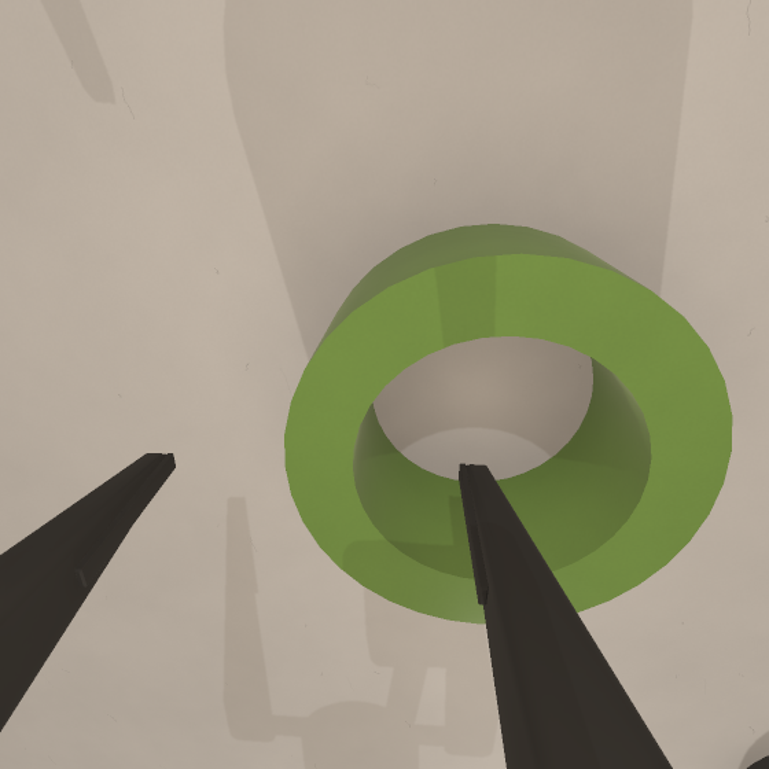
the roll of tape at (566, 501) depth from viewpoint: 0.159 m
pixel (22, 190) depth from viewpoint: 0.155 m
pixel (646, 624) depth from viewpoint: 0.212 m
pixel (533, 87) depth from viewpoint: 0.132 m
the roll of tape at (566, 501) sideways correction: right by 0.077 m
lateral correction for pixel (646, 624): right
